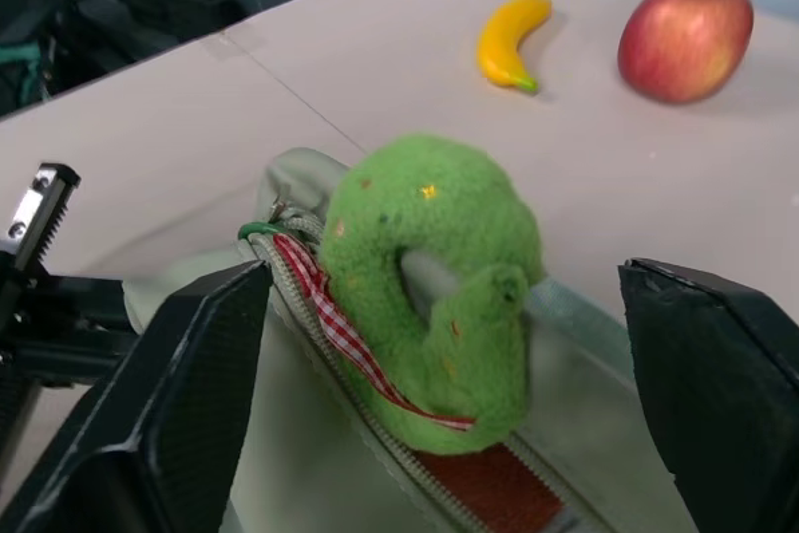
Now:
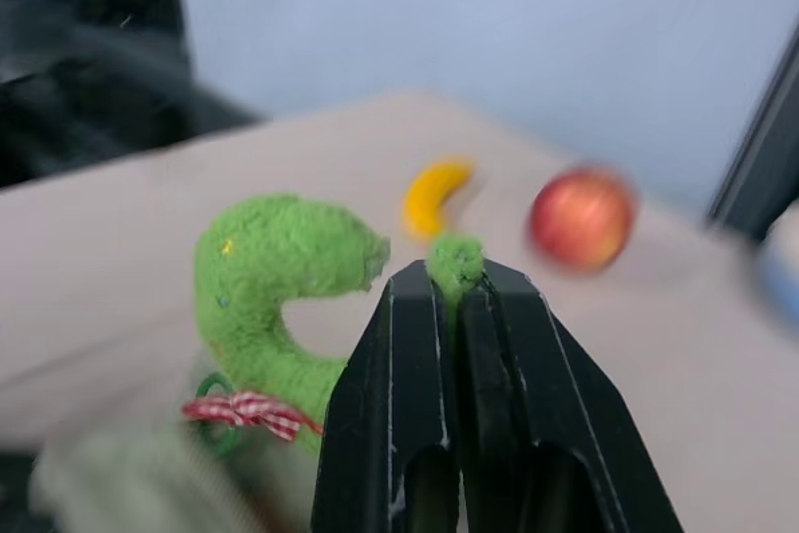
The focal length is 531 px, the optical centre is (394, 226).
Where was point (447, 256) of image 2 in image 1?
moved
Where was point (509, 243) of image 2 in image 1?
[598, 78]
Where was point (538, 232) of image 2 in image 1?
[633, 61]
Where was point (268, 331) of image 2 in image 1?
moved
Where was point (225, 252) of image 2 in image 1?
moved
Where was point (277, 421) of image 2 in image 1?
moved
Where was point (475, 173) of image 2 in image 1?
[555, 8]
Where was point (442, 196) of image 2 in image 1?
[518, 36]
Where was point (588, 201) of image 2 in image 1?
[693, 13]
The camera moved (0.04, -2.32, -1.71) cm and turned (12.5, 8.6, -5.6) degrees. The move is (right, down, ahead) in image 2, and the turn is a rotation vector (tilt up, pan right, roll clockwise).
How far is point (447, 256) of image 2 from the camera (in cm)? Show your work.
Match in image 1: it moved, so can't triangulate
Depth ≈ 8.8 cm
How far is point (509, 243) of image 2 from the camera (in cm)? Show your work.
Match in image 1: (598, 78)
Lens distortion: small
Corrected for the turn = (598, 78) rotated by (-12.5, -8.6, 5.6) degrees = (513, 216)
Disparity in y = 216 - 243 = -27 px
Pixels from centre = 216 - 226 = -10 px
Depth = (focal length · move down - pixels from centre · move ahead) / disparity = (531 · (-2.32) - (-10) · (-1.71)) / (-27) = (-1231.92 - 17.1) / (-27) = -1249.02 / (-27) = 46.3 cm
